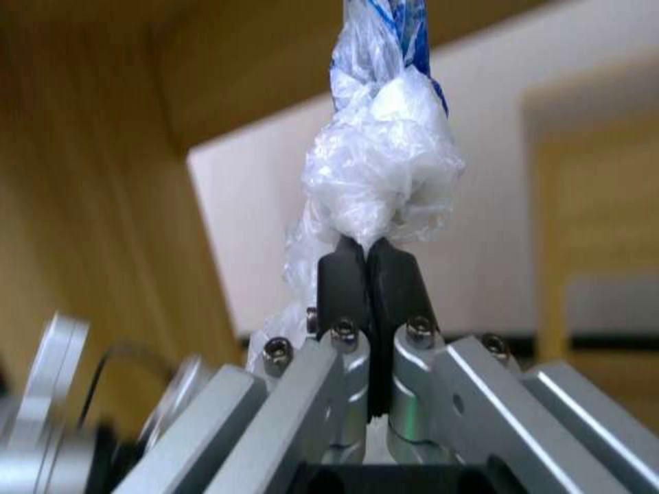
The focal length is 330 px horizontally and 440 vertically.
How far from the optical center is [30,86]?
50.0cm

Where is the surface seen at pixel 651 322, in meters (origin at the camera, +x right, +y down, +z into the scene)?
(0.660, 0.123, 0.671)

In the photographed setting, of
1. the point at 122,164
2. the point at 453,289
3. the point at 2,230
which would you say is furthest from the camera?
the point at 453,289

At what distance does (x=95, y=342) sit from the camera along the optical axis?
546mm

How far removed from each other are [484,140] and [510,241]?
0.613 ft

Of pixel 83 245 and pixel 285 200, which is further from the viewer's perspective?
pixel 285 200

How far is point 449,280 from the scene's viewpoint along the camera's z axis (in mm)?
826

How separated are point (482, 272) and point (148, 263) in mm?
734

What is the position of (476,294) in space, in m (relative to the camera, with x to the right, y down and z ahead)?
(0.360, 0.096, 0.813)

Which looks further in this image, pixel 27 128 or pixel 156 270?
pixel 156 270

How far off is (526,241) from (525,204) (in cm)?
6.5

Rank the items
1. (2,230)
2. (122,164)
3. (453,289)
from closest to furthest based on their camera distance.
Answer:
(2,230) → (122,164) → (453,289)

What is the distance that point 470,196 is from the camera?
2.438 feet

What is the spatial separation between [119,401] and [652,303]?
1.033 metres

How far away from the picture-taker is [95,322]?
21.70 inches

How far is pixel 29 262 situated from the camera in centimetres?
48.5

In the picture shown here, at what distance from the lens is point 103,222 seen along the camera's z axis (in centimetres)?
57.8

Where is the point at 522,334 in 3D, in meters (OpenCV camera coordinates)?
(0.463, 0.166, 0.792)

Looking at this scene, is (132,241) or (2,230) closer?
(2,230)

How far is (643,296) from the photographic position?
0.665 metres

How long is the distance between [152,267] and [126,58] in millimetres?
304

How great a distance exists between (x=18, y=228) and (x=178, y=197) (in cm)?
27.1

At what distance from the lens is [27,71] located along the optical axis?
19.60 inches
